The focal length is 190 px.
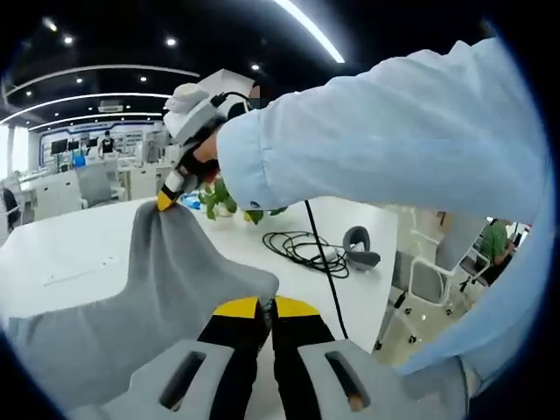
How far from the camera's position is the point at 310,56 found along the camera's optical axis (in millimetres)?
2336

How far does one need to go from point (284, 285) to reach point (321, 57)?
3.553 metres

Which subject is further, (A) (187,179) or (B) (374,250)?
(B) (374,250)

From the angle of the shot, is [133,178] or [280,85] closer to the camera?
[133,178]

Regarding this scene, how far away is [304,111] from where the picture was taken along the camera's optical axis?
12.6cm

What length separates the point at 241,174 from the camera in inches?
6.70

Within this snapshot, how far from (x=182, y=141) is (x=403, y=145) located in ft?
0.801

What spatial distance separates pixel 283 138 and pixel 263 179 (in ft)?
0.140

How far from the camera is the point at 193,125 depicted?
0.677 ft

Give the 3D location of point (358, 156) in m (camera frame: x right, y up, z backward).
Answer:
(0.055, 0.037, -0.107)

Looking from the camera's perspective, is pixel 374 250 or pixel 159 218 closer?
pixel 159 218

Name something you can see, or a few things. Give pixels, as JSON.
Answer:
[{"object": "white round-edged table", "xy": [78, 241]}, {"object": "soft grey cloth towel", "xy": [166, 297]}, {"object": "black coiled cable", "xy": [301, 250]}]

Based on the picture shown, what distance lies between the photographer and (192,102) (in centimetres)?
19.7

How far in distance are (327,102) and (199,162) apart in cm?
18.6

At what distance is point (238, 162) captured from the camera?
0.166 m

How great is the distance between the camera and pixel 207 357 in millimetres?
50

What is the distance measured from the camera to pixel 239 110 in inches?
61.70

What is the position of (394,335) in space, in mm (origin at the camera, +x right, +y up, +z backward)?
(985, -990, -1029)
